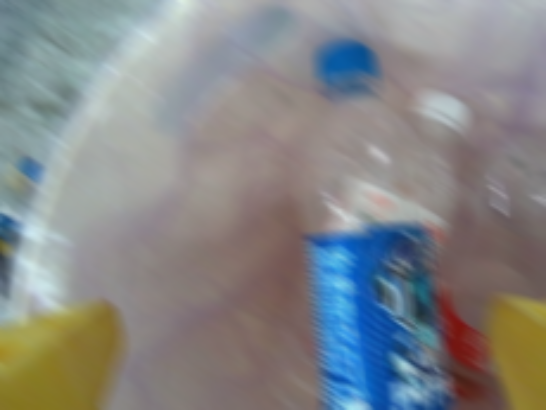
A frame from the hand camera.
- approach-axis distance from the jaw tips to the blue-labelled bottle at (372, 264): 5.8 cm
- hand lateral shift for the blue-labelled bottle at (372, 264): Right: 2.9 cm
